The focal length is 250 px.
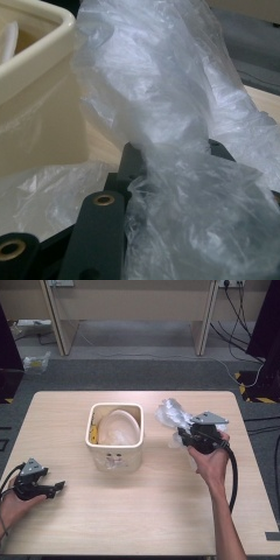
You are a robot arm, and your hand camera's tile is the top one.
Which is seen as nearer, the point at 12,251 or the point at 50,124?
the point at 12,251

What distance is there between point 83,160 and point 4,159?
0.111m

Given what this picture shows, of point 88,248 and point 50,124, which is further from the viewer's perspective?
point 50,124

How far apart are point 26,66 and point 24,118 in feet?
0.115

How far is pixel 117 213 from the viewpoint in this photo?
0.066 metres

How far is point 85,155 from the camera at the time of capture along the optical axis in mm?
280

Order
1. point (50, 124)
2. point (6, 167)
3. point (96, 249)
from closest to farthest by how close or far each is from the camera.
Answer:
point (96, 249), point (6, 167), point (50, 124)

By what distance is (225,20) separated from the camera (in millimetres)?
2086

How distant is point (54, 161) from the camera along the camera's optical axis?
226 millimetres

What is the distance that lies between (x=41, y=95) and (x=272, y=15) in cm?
149.4

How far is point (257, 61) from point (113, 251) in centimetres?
189.0

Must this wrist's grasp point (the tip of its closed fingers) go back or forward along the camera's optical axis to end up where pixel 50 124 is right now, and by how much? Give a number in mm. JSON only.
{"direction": "forward", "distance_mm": 87}

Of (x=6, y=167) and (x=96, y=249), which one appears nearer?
(x=96, y=249)

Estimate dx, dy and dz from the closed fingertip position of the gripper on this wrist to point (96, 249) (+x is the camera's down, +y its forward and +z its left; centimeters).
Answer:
(1.5, -5.7, 2.2)

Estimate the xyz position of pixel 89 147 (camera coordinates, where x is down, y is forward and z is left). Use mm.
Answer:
(9, 302, 60)

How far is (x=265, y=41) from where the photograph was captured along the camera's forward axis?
6.110 feet

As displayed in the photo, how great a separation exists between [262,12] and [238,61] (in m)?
0.388

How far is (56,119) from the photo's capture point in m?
0.204

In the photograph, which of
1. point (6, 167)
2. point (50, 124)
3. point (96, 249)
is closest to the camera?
point (96, 249)

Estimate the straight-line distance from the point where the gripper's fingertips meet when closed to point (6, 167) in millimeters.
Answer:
125

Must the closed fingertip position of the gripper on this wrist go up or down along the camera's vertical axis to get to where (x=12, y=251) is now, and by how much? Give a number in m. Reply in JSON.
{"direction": "down", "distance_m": 0.017}

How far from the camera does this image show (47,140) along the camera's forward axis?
204 millimetres

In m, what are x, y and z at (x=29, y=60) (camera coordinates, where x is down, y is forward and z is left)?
(-0.049, 0.157, 0.068)

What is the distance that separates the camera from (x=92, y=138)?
31.2 centimetres

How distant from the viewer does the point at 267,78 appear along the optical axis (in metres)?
1.542

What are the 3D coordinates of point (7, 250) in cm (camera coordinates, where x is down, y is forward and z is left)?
(2.6, 5.9, 3.1)

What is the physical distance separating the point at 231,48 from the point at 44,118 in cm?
185.5
